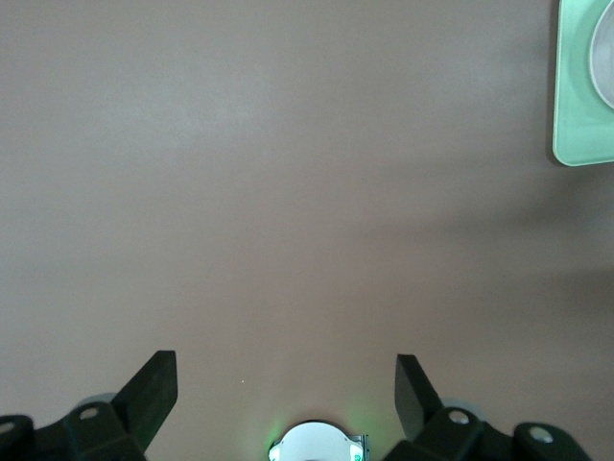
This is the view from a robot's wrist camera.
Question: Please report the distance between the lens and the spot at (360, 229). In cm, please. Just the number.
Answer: 62.0

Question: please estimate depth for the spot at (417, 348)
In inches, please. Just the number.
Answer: 26.3

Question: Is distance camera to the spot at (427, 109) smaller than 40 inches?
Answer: yes

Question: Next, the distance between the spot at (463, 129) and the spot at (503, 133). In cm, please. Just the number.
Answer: 6.2

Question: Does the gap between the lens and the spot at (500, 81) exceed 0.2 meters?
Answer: yes

